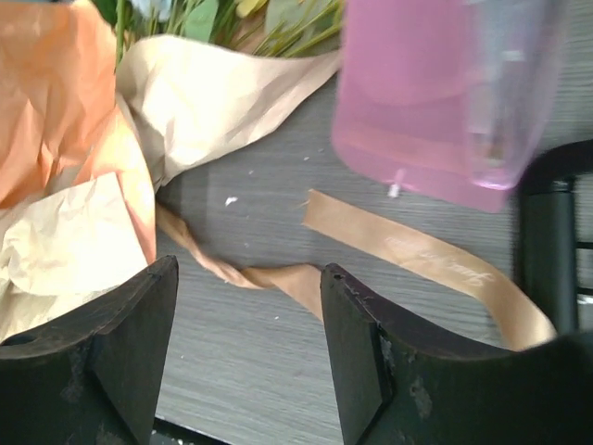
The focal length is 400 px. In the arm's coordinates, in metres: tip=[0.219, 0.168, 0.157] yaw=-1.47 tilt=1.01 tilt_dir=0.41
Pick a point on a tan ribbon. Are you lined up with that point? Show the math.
Tan ribbon: at (387, 240)
Where the gripper would land if it went straight down: (341, 258)
Error right in the picture ≈ 0.031 m
Error up in the picture ≈ 0.012 m
Picture right, in the arm's axes = (cos(yaw), sin(yaw)) = (cos(-1.47), sin(-1.47)) = (0.101, -0.995)
Picture up, in the arm's axes = (-sin(yaw), cos(yaw)) = (0.995, 0.101)
Move = error right × picture right + error up × picture up = 0.031 × (0.101, -0.995) + 0.012 × (0.995, 0.101) = (0.015, -0.030) m
New position = tip + move = (0.219, 0.168) + (0.015, -0.030) = (0.234, 0.138) m
Length of the move = √(0.015² + (-0.030)²) = 0.034 m
Lined up (within 0.02 m)? 0.034 ≥ 0.02, so no
